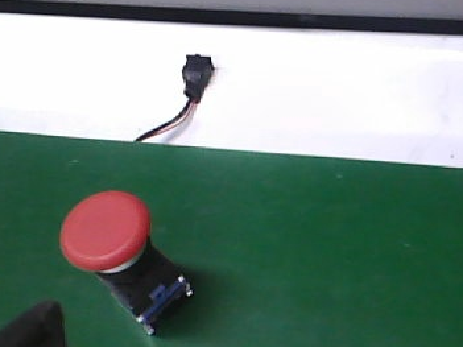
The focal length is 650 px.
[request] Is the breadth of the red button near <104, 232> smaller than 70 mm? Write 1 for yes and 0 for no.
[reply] 1
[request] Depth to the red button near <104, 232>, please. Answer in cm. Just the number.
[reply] 26.5
